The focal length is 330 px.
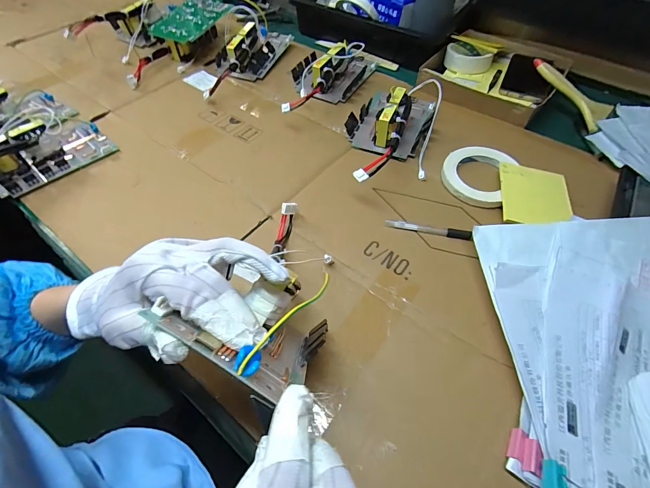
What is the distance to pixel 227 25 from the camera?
30.98 inches

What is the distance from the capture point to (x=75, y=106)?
0.611m

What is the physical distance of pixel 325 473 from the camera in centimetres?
13.9

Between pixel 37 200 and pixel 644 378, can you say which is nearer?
pixel 644 378

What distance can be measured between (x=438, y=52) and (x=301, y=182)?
0.420m

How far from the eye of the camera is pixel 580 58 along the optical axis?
634mm

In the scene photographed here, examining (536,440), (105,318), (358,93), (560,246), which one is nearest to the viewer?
(105,318)

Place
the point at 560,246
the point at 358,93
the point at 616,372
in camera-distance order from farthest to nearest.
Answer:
the point at 358,93 > the point at 560,246 > the point at 616,372

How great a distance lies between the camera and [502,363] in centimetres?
33.4

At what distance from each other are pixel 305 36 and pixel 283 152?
1.443 ft

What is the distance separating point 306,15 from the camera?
30.62 inches

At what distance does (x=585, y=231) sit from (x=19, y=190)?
746 millimetres

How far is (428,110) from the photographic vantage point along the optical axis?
591mm

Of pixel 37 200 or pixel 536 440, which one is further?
pixel 37 200

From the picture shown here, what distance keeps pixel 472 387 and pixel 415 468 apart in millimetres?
93

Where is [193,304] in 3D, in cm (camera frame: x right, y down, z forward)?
(-8.2, 3.8, 20.7)

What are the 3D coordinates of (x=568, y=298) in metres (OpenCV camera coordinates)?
(0.265, 0.059, 0.360)

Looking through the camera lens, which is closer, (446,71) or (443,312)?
(443,312)

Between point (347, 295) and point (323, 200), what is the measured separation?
5.98 inches

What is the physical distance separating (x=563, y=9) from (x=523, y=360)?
26.67 inches

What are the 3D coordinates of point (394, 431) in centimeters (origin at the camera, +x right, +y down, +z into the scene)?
(6.3, 17.0, 30.1)

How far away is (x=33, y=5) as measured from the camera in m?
0.898

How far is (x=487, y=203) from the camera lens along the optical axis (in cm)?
46.1
